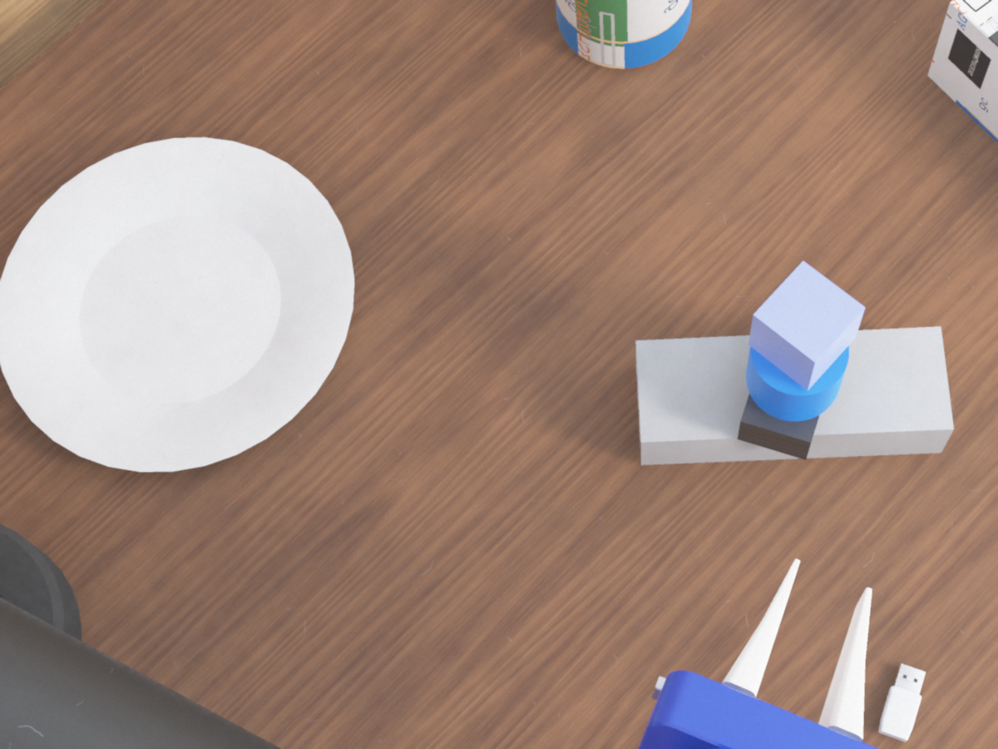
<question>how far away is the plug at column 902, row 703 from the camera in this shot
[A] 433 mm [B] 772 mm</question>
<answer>[B]</answer>
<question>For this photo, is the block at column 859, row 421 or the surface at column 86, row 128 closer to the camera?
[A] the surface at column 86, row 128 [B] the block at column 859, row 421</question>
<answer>[B]</answer>
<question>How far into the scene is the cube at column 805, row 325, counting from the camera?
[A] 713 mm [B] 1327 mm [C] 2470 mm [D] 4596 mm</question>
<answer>[A]</answer>
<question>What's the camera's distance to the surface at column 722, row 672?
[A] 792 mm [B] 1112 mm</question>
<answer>[A]</answer>
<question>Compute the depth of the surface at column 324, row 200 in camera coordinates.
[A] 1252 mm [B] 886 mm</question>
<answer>[B]</answer>
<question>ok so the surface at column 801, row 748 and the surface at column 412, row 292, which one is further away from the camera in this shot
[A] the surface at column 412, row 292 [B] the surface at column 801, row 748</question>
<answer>[A]</answer>
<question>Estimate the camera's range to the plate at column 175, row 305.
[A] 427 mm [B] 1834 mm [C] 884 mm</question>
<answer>[C]</answer>
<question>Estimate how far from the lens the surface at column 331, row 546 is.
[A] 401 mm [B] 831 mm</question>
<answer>[B]</answer>
